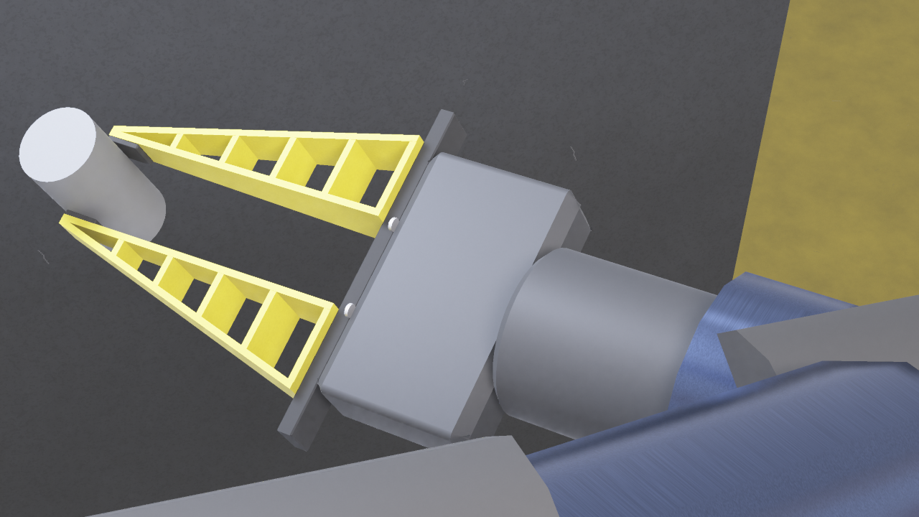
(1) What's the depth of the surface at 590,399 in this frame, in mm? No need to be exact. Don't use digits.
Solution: five hundred eighty-five millimetres
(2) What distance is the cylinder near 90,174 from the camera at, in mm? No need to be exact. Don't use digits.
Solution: six hundred seventy-nine millimetres
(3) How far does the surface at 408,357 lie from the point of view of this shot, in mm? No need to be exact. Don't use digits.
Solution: six hundred nineteen millimetres
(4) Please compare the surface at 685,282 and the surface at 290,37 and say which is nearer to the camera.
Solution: the surface at 290,37
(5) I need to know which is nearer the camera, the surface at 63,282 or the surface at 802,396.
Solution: the surface at 802,396
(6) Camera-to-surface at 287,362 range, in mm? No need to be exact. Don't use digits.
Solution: one thousand two hundred forty-five millimetres
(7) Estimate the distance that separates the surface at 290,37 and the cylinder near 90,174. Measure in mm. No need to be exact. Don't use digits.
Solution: three hundred eighty-seven millimetres
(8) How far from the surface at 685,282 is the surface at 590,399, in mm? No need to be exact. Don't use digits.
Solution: seven hundred forty-four millimetres
